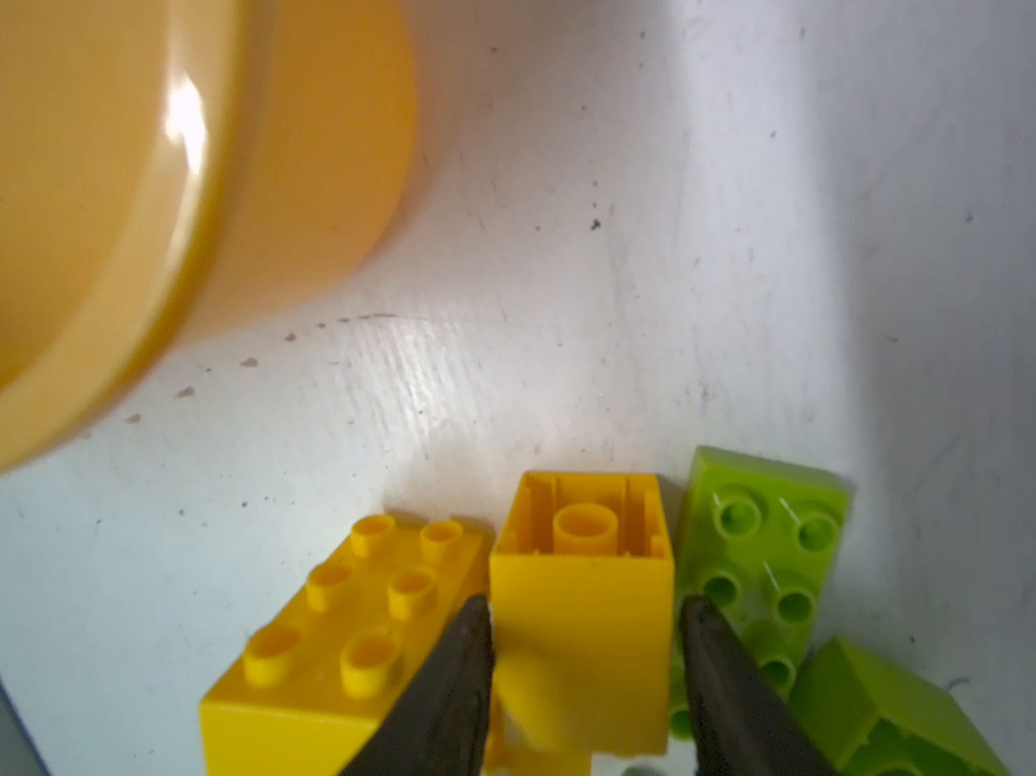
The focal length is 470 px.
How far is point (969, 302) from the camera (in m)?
0.100
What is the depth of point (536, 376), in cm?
10.9
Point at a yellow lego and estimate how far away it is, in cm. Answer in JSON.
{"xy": [579, 563], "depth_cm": 8.2}
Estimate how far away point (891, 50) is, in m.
0.092
